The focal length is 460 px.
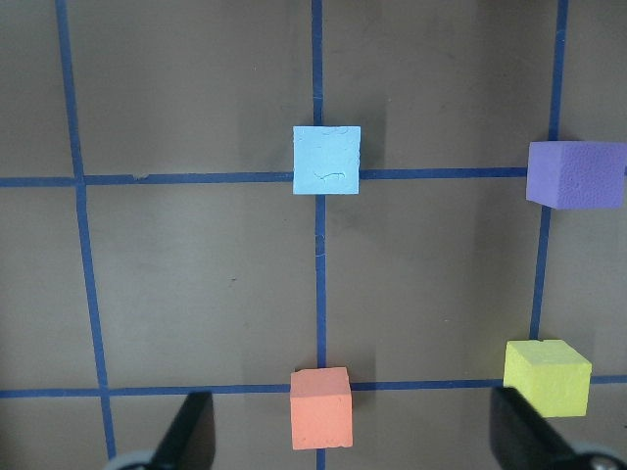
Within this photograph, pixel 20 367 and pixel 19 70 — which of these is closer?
pixel 19 70

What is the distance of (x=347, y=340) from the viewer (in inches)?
19.97

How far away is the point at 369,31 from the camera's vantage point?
1.445 ft

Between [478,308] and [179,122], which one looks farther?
[478,308]

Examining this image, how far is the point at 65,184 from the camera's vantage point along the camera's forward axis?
465 millimetres

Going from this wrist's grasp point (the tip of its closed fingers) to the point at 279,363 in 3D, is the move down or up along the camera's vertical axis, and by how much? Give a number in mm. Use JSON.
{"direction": "down", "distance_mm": 87}

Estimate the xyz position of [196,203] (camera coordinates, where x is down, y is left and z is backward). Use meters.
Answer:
(-0.033, 0.123, -0.472)

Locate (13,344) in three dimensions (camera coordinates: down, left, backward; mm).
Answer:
(121, 334, -501)

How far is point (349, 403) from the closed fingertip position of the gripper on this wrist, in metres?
0.320

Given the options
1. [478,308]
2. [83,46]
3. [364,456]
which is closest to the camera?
[83,46]

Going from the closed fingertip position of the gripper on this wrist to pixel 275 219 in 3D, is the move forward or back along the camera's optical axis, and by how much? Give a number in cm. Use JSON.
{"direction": "forward", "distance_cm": 31.7}

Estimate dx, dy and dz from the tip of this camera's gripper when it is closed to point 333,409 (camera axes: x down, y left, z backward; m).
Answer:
(0.119, -0.006, -0.300)

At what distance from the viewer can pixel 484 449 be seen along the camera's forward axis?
1.769 ft

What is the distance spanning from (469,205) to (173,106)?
12.51 inches

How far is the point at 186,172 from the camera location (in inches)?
18.31

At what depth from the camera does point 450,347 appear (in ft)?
1.677

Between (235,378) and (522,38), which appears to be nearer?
(522,38)

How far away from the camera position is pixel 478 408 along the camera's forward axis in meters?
0.527

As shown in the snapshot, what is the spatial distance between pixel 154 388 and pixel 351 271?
259 mm

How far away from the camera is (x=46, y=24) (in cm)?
43.3

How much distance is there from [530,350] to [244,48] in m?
0.430

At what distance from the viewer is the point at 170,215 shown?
18.67 inches

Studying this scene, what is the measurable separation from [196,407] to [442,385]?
44.5 cm

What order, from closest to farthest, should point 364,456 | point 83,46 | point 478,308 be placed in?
point 83,46 → point 478,308 → point 364,456

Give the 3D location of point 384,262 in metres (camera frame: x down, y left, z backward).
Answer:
(0.030, -0.074, -0.489)

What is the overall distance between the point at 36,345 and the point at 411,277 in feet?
1.375

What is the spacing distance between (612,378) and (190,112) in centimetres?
55.4
